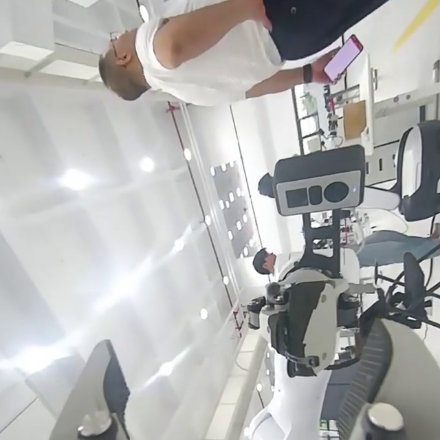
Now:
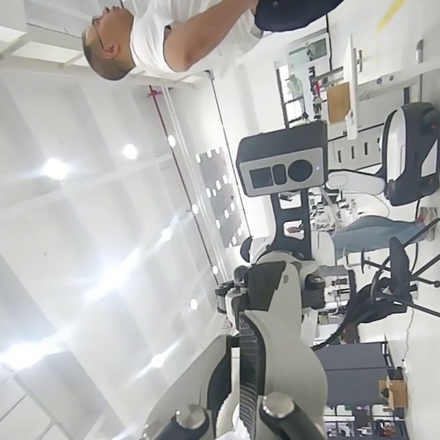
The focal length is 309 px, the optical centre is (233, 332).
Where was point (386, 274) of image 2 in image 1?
[399, 289]
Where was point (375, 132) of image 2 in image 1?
[390, 148]
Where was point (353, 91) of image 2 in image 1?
[370, 109]
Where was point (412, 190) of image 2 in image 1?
[428, 206]
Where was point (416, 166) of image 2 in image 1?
[432, 183]
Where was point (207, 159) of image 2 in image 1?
[221, 172]
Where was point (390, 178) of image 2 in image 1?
[405, 194]
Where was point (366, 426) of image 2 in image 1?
out of view
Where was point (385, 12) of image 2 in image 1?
[401, 33]
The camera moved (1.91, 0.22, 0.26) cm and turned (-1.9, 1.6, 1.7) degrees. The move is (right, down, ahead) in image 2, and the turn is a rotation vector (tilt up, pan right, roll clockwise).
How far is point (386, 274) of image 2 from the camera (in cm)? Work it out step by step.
Same point in image 1: (399, 289)
Lens distortion: small
Without the rotation = (399, 289) rotated by (1.9, -1.6, -1.7) degrees = (387, 274)
Shift in x = 387 - 386 = 1 px, too small to triangulate
Depth: about 265.2 cm
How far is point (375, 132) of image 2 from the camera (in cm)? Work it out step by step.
Same point in image 1: (390, 148)
Lens distortion: small
Without the rotation = (390, 148) rotated by (1.9, -1.6, -1.7) degrees = (377, 132)
Shift in x = 377 - 375 = 2 px, too small to triangulate
Depth: about 316.4 cm
